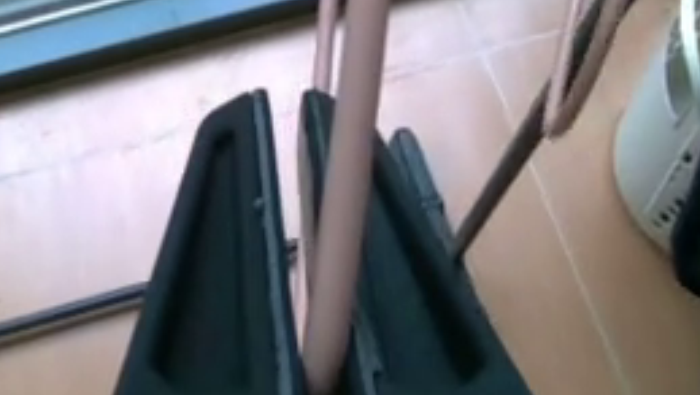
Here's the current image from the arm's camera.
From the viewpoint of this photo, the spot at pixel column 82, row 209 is 1.244 m away.
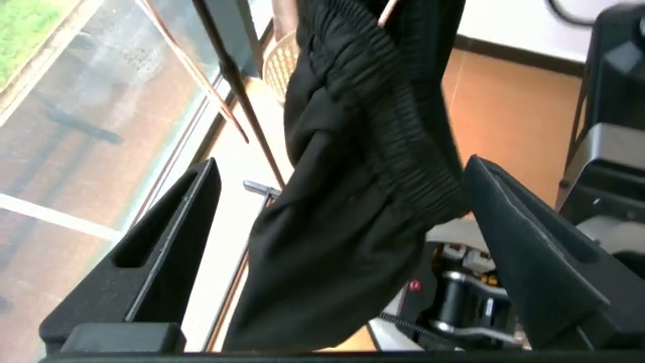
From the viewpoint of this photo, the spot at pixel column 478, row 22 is 1.405 m away.
